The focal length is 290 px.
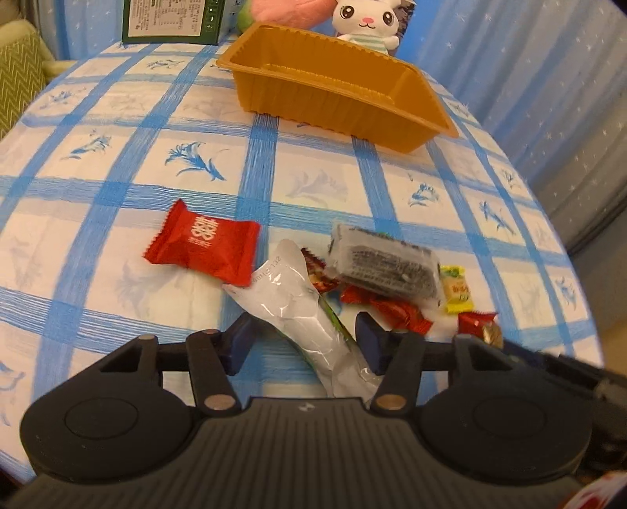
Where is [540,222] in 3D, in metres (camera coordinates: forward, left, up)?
(0.363, -0.385, 0.040)

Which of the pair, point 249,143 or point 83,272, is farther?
point 249,143

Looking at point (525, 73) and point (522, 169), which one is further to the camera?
point (522, 169)

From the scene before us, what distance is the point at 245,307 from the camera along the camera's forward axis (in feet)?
0.54

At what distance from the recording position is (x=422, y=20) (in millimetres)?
602

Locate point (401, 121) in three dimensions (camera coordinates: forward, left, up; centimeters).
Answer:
(28.9, -10.6, 13.9)

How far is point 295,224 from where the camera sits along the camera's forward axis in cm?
23.2

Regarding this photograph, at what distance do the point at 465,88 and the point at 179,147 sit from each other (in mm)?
858

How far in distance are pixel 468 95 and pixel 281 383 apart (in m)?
0.95

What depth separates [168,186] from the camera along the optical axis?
8.71 inches

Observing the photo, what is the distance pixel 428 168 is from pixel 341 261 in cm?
23.9

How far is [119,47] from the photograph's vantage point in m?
0.38

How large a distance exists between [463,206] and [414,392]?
31.3 centimetres

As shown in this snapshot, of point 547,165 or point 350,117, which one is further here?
point 547,165

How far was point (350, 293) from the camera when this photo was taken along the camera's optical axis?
191 millimetres

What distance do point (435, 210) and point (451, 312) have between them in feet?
0.41

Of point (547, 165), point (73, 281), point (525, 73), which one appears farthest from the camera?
point (547, 165)

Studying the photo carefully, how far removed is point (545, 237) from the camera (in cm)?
34.1

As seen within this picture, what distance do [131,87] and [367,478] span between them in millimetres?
437

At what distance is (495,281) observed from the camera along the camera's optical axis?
0.25 m

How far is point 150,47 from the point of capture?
0.39m

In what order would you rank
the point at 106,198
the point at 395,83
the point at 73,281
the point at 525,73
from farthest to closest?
the point at 525,73
the point at 395,83
the point at 106,198
the point at 73,281

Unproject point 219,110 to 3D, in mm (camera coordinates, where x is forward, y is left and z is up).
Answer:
(302, 100, 159)
